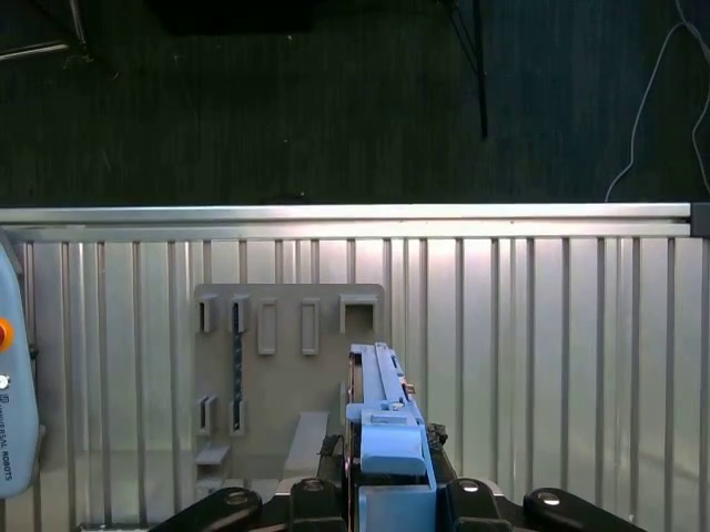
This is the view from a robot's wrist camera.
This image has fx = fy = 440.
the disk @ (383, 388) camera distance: 0.18 meters.
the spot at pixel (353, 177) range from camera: 1.28 meters.
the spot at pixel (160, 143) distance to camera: 1.28 meters.
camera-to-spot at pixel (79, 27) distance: 1.15 meters.
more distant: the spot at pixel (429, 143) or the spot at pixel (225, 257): The spot at pixel (429, 143).
